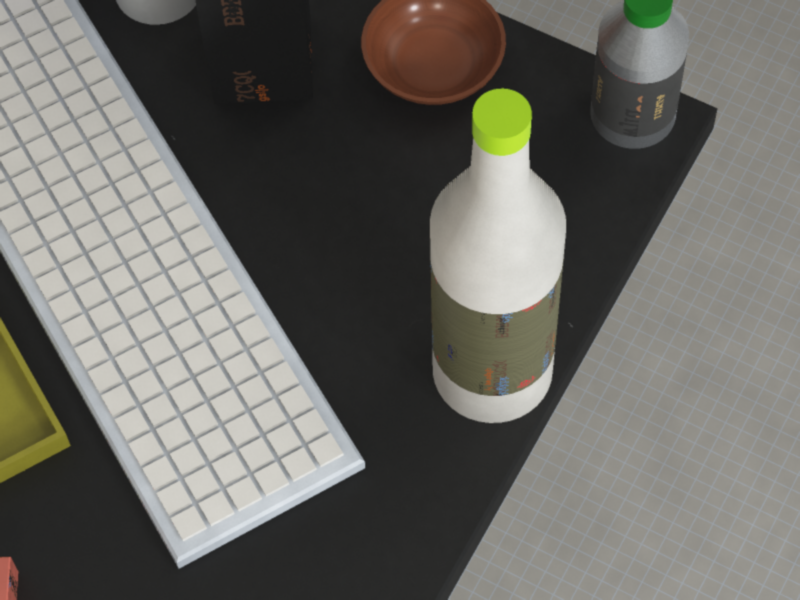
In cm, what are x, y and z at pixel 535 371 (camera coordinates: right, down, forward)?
(8.2, 4.3, 130.7)

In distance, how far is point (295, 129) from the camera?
145.5 centimetres

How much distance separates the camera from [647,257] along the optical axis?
2114 mm

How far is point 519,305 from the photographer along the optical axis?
1214 millimetres

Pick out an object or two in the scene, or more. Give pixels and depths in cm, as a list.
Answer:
- bowl [433,48]: 147.8 cm
- bottle [496,271]: 118.2 cm

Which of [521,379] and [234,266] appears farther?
[234,266]

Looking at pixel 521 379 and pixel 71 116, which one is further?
pixel 71 116

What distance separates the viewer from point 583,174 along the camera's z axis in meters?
1.434

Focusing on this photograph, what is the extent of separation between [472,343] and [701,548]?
0.779 metres

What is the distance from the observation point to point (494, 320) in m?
1.226

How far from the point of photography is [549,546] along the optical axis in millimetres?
1978

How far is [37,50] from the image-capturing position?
1468mm

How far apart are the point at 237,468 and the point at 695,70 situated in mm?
1032

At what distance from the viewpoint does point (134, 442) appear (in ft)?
4.375

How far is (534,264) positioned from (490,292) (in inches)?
1.20

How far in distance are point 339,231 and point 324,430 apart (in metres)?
0.151

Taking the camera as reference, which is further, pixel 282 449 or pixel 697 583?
pixel 697 583

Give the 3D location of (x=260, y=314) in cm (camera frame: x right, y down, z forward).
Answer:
(-8.9, 0.9, 137.6)
